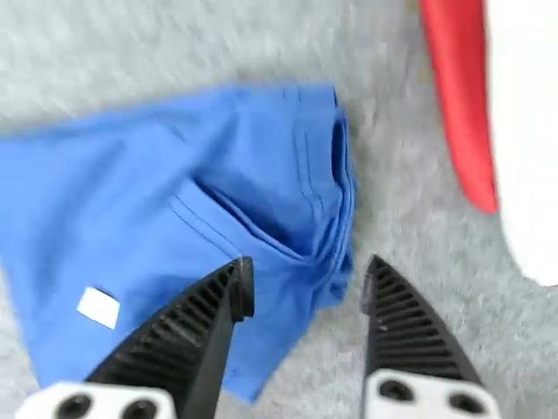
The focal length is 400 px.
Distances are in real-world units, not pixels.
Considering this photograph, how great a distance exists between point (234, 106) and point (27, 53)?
0.351 ft

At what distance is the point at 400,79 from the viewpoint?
21.5 centimetres

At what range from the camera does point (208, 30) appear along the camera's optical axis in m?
0.20

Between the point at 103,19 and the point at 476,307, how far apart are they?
0.27 metres

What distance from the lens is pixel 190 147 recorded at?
20.0 centimetres

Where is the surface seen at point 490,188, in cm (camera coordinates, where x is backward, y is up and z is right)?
(-20.8, 0.9, 11.6)

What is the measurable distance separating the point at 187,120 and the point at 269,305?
0.365 ft

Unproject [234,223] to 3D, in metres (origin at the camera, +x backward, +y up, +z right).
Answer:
(-0.207, -0.010, -0.018)

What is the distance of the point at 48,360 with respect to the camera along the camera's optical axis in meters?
0.22

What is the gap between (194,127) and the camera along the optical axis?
0.20 meters

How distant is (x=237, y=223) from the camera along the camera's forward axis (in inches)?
8.14

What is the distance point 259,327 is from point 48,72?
0.18m

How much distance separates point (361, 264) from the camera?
9.20 inches

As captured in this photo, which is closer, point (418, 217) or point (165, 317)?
point (165, 317)

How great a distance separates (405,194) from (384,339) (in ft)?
0.49

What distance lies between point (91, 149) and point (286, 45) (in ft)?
0.37

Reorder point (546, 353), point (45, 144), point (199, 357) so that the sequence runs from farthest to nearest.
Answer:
point (546, 353)
point (45, 144)
point (199, 357)

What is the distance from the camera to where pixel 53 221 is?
207mm

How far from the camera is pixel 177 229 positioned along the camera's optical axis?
0.21 meters

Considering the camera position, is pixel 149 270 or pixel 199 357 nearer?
pixel 199 357

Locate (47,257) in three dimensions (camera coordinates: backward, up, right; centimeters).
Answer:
(-21.2, -2.8, -11.8)

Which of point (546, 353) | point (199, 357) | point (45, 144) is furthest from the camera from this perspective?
point (546, 353)

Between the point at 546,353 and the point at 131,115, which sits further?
the point at 546,353
